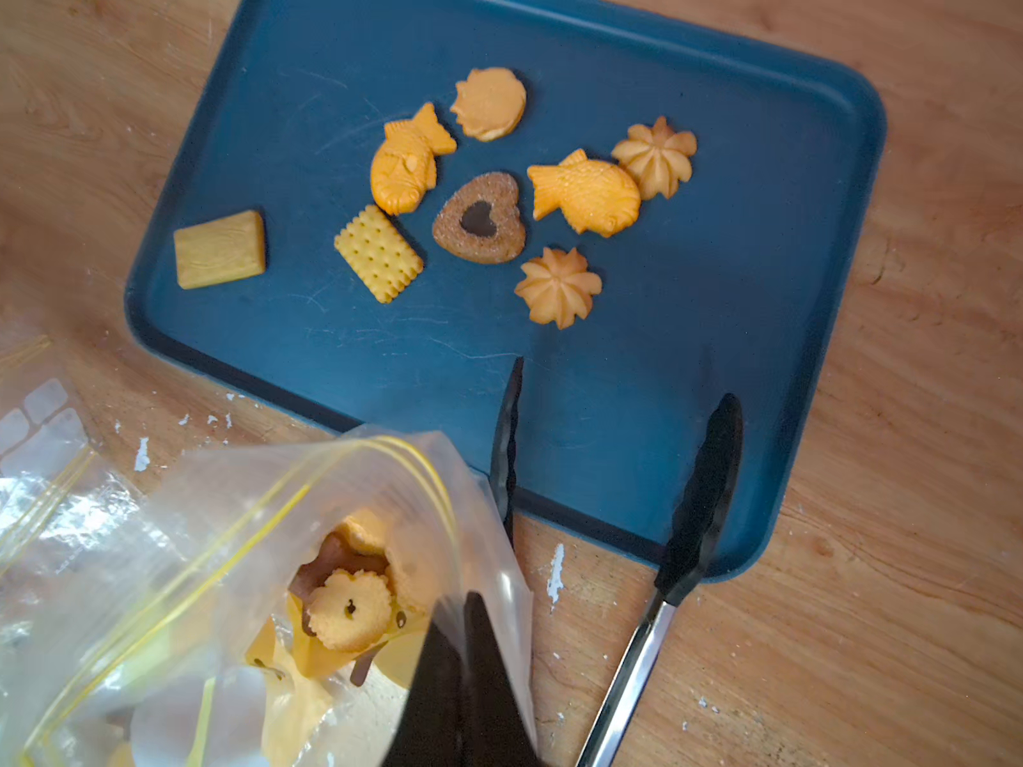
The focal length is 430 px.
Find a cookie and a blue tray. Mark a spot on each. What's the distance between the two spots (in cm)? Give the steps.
Cookie: pixel (480, 230), depth ≈ 24.3 cm
Blue tray: pixel (714, 310), depth ≈ 23.5 cm
Difference in the image plane ≈ 13.5 cm
Depth difference = 24.3 − 23.5 = 0.8 cm
Straight-line distance = √(difference in the image plane² + depth difference²) = √(13.5² + 0.8²) = 13.5 cm
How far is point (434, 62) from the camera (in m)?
0.265
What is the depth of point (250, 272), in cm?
25.9
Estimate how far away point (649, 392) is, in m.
0.235
